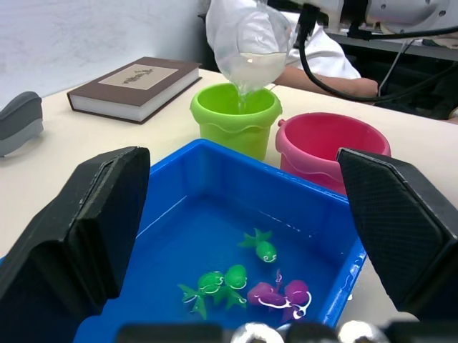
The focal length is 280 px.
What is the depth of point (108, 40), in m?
0.673
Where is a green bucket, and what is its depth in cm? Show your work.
Pixel: (244, 132)
Edge pixels: (193, 98), (270, 127)
Size in the image = √((270 − 193)² + (127 − 98)²) = 82 px
Actual size ≈ 9.7 cm
Distance = focal length × actual size ÷ size in the image = 280 × 9.7 ÷ 82 = 33.1 cm
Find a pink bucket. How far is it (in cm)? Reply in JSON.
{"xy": [310, 138], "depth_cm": 32.3}
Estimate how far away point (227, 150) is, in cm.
27.6
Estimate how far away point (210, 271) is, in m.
0.240
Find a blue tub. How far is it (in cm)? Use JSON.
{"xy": [210, 193], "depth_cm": 31.1}
